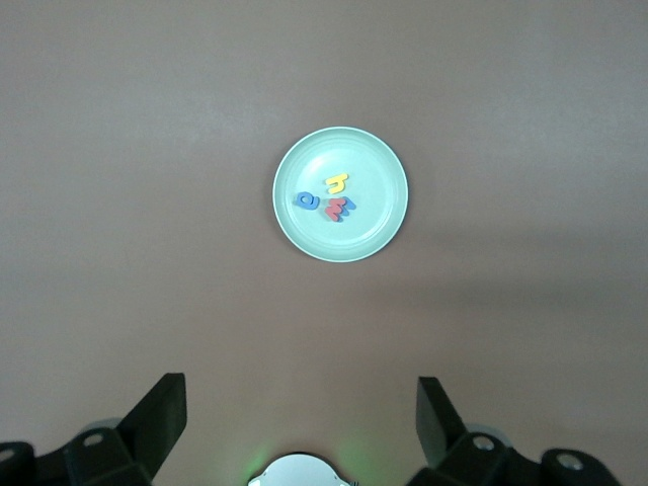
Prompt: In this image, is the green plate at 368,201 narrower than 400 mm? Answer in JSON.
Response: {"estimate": true}

